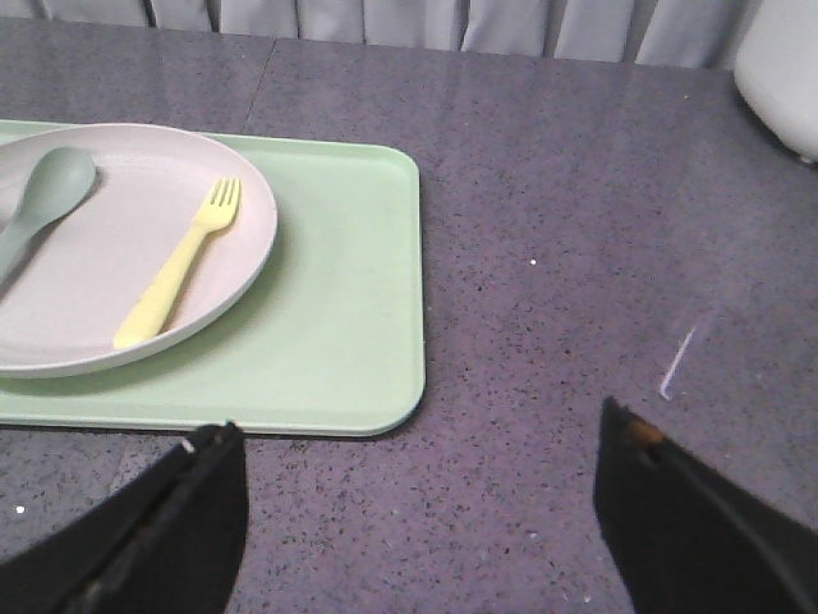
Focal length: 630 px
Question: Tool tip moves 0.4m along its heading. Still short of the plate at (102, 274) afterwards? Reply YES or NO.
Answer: NO

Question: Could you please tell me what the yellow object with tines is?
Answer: A fork.

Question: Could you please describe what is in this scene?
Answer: A flat tray rests on a dark, speckled purplish surface, with a round pale pink plate holding two utensils on its left side. Two dark, blurry gripper fingers reach in from the bottom of the view. The right side of the surface is mostly clear, with part of a white object in the top right corner.

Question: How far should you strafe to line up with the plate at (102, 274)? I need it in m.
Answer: left: 0.189

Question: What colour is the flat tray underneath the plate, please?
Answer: The tray is pale green.

